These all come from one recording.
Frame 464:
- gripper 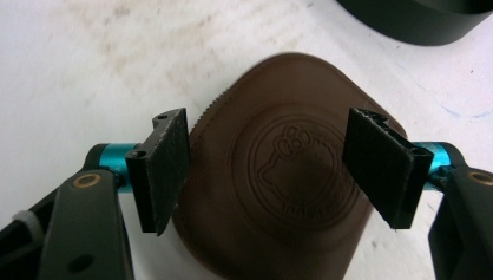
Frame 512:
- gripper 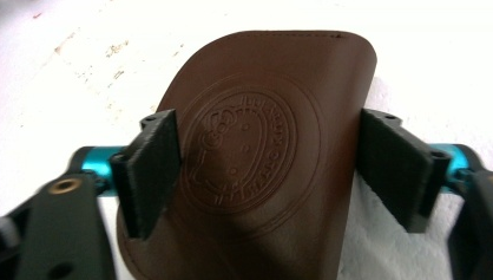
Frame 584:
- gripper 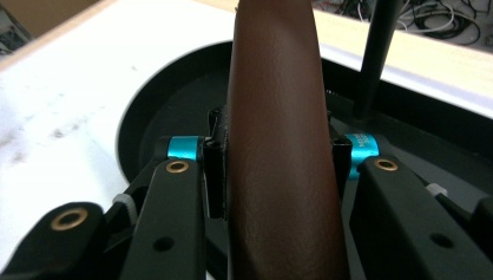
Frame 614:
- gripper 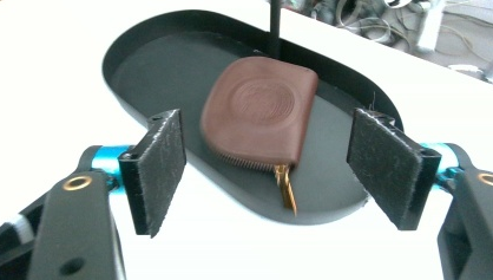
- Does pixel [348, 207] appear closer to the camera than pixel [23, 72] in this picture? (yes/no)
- yes
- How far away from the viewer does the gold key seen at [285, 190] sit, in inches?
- Roughly 7.4 in.
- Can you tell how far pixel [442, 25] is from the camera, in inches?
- Around 56.7 in.
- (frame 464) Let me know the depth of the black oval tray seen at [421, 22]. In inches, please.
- Somewhere near 6.7 in.
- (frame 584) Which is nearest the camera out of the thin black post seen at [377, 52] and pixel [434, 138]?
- The closer one is the thin black post seen at [377, 52].
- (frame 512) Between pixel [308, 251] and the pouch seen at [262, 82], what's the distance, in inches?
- Somewhere around 2.3 in.
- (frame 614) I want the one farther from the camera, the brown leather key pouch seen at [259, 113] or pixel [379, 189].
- The brown leather key pouch seen at [259, 113] lies farther out.
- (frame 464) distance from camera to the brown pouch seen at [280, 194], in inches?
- Close to 4.1 in.
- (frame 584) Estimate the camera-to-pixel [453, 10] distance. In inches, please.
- Roughly 47.5 in.
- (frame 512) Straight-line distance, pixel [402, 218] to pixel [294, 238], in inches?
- Best guess: 1.2 in.
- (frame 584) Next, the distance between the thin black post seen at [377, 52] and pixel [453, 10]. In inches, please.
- 59.5 in or so.
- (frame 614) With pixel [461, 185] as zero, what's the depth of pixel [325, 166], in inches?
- By about 5.3 in.
